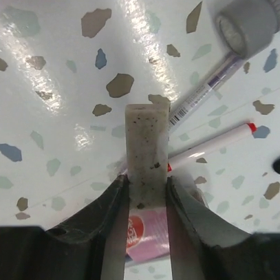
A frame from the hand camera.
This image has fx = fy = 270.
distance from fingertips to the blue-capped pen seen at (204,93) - 2.9 in
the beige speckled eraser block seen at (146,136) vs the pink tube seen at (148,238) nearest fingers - the beige speckled eraser block
